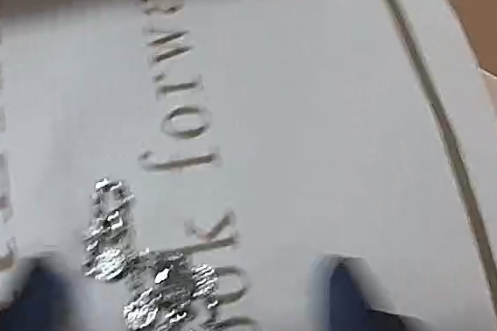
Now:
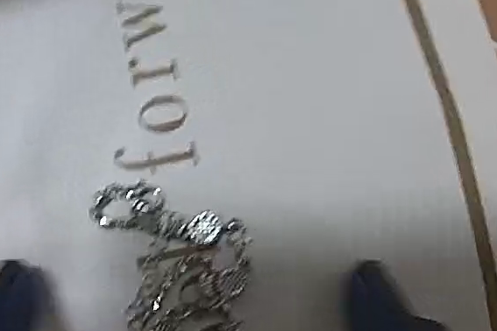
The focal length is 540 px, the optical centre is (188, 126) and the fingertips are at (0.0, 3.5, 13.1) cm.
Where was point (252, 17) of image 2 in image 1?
[265, 44]
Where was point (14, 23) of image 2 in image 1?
[49, 38]
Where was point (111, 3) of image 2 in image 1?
[140, 26]
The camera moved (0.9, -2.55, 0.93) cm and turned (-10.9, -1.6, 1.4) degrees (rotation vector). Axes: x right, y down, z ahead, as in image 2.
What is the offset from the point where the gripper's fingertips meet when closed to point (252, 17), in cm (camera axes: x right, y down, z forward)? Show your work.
Same point in image 1: (265, 44)
Lens distortion: small
Corrected for the turn = (265, 44) rotated by (10.9, 1.6, -1.4) degrees = (281, -68)
Shift in y = -68 - 17 = -85 px
Pixels from centre = -68 - 126 = -194 px
Depth = (focal length * move down - pixels from centre * move ahead) / shift = (540 * (-2.55) - (-194) * 0.93) / (-85) = (-1377 - (-180.42)) / (-85) = -1196.58 / (-85) = 14.1 cm
Right of the camera = (x - centre x) * depth / focal length = (252 - 188) * 14.1 / 540 = 1.7 cm
Down from the camera = (y - centre y) * depth / focal length = (17 - 126) * 14.1 / 540 = -2.8 cm
From the fingertips = (right, down, depth) - fingertips = (1.7, -2.8, 14.1) - (0.0, 3.5, 13.1) = (1.7, -6.3, 1.0) cm
If I closed now, would that point be between the fingertips? no
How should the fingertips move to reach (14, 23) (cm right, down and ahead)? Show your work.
Same point in image 1: (49, 38)
Lens distortion: noticeable, but triangulation still works here
Corrected for the turn = (49, 38) rotated by (10.9, 1.6, -1.4) degrees = (55, -68)
Shift in y = -68 - 23 = -91 px
Pixels from centre = -68 - 126 = -194 px
Depth = (focal length * move down - pixels from centre * move ahead) / shift = (540 * (-2.55) - (-194) * 0.93) / (-91) = (-1377 - (-180.42)) / (-91) = -1196.58 / (-91) = 13.1 cm
Right of the camera ≈ -4.5 cm
Down from the camera ≈ -2.7 cm
From the fingertips = (right, down, depth) - fingertips = (-4.5, -2.7, 13.1) - (0.0, 3.5, 13.1) = (-4.5, -6.2, 0.0) cm
If I closed now, would that point be between the fingertips? no
